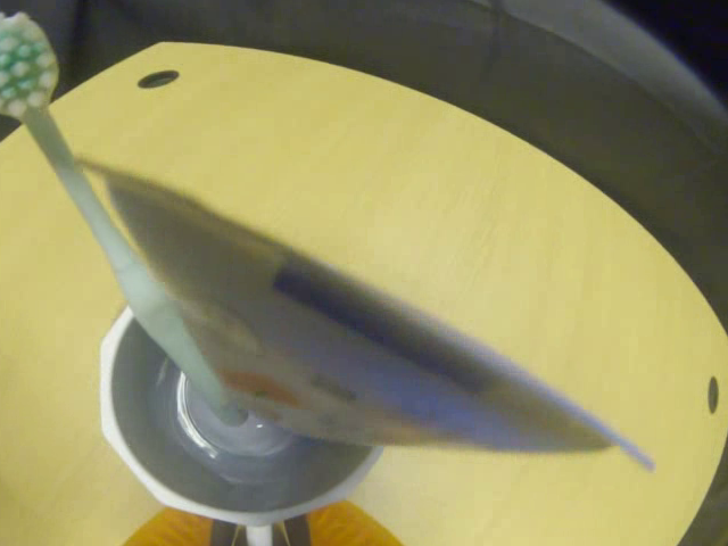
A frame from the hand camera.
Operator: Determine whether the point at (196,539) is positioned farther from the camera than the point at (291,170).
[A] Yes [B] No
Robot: [B]
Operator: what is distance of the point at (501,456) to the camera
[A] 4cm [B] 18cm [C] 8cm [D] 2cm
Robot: [B]
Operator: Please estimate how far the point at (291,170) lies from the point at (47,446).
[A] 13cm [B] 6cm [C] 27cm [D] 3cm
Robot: [C]
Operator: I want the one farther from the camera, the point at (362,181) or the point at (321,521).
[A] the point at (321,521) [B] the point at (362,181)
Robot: [B]
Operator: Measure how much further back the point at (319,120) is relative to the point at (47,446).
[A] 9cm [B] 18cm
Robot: [B]
